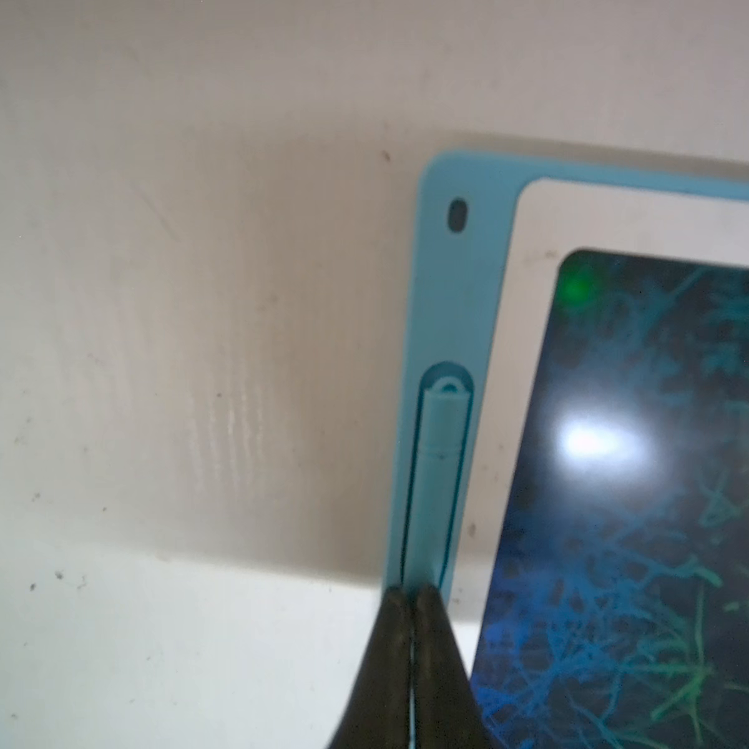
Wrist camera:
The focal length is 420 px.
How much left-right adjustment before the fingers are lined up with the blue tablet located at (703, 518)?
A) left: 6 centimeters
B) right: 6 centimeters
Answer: B
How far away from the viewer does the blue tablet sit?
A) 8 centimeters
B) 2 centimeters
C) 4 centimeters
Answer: A
